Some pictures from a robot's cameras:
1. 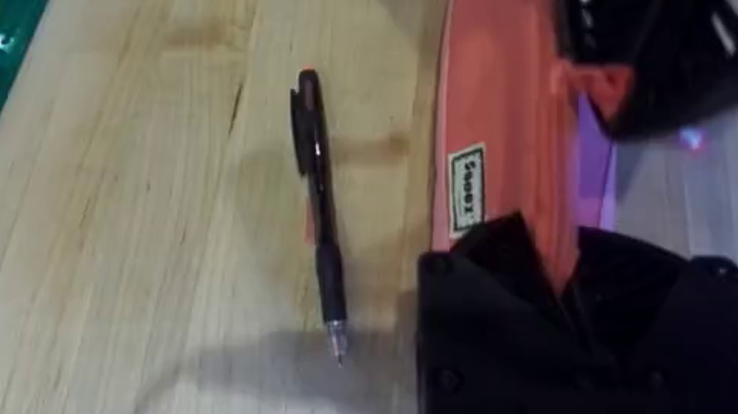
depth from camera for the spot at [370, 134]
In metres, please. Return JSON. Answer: {"value_m": 0.284}
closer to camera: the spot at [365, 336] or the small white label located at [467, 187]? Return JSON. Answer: {"value": "small white label located at [467, 187]"}
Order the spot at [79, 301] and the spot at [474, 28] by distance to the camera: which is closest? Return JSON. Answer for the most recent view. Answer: {"value": "spot at [474, 28]"}
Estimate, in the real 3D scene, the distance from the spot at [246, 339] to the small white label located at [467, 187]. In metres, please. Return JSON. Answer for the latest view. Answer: {"value_m": 0.121}
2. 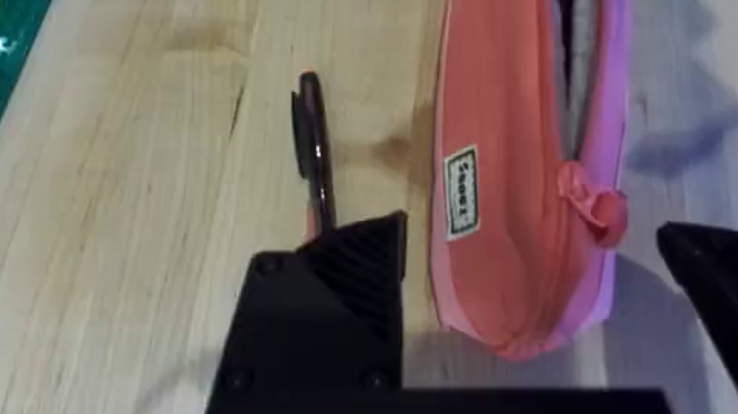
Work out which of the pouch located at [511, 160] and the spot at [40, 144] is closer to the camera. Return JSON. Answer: {"value": "pouch located at [511, 160]"}
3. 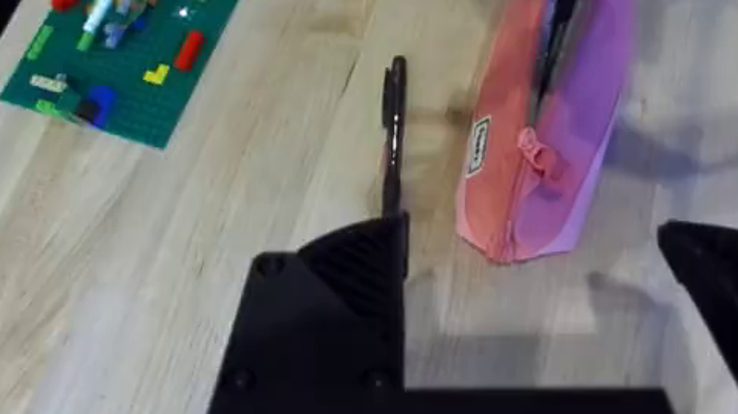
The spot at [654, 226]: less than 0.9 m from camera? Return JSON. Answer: {"value": true}
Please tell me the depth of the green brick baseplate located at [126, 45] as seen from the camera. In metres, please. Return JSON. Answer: {"value_m": 0.467}
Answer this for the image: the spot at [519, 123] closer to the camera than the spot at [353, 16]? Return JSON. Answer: {"value": true}
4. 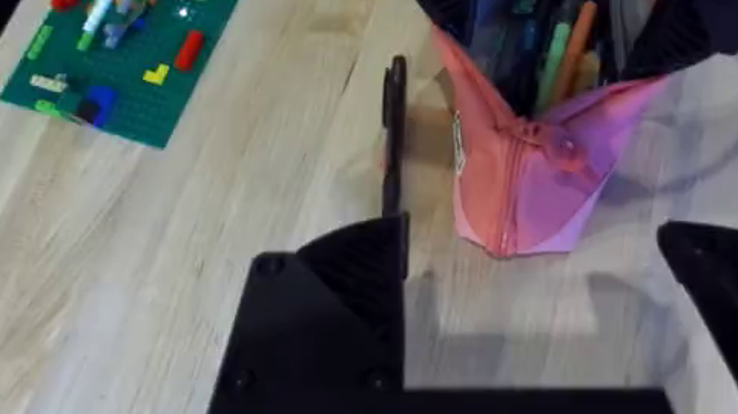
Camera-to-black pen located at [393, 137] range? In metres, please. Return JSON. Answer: {"value_m": 0.394}
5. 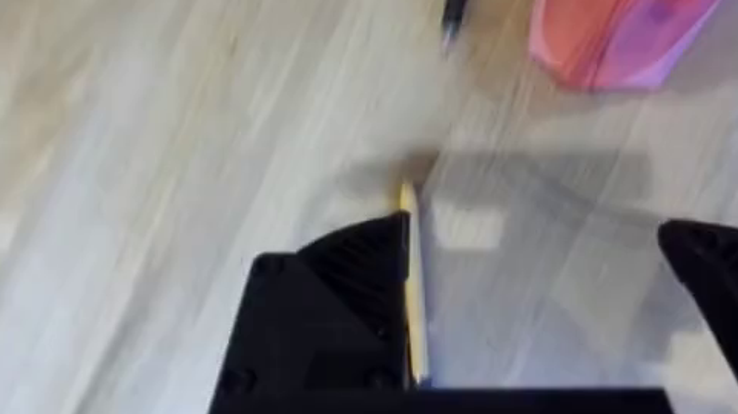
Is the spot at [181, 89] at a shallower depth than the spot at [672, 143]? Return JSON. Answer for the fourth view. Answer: {"value": false}
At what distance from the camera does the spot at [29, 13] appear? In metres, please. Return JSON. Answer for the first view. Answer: {"value_m": 0.313}
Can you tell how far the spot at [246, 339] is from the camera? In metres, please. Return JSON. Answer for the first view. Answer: {"value_m": 0.253}
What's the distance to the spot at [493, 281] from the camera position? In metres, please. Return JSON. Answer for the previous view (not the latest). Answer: {"value_m": 0.355}
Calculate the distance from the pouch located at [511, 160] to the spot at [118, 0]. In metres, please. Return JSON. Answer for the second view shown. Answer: {"value_m": 0.241}
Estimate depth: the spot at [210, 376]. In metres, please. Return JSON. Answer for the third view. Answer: {"value_m": 0.373}
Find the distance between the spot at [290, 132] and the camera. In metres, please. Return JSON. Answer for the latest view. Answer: {"value_m": 0.344}
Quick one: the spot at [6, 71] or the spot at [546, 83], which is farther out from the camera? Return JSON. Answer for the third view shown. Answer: {"value": "spot at [6, 71]"}
